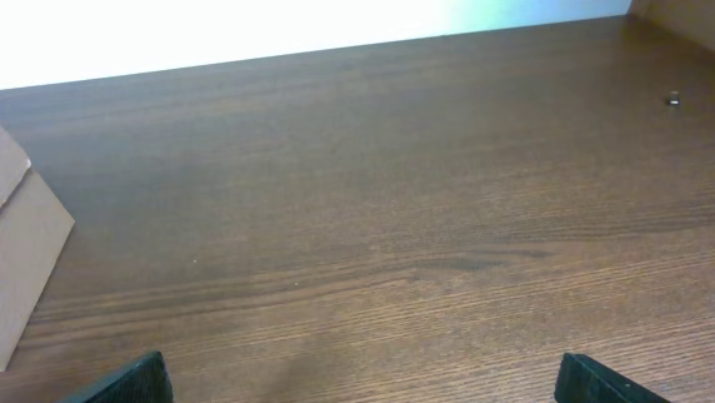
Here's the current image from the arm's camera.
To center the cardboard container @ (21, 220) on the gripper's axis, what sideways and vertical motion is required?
242 mm to the left, 43 mm down
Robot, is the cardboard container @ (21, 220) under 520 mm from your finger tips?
Yes
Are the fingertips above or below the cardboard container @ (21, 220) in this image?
Below
